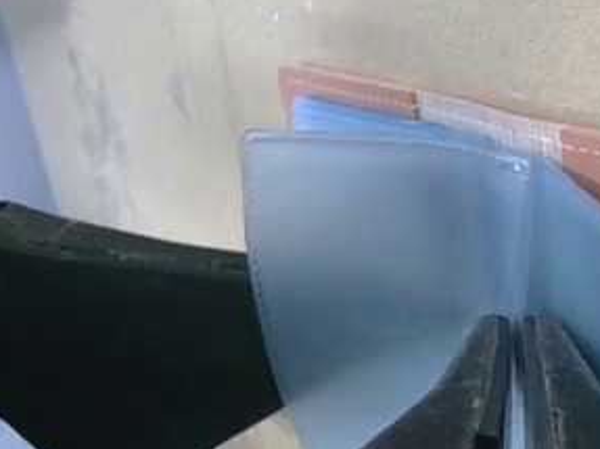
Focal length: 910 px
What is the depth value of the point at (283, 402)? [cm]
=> I'd estimate 17.7 cm.
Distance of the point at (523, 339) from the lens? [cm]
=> Its depth is about 12.9 cm.
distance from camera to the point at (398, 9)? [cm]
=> The camera is 16.5 cm from the point at (398, 9).
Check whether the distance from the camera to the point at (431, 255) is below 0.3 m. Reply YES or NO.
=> YES
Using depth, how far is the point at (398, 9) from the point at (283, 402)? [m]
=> It comes to 0.076 m.
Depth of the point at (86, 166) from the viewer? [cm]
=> Close to 50.4 cm.
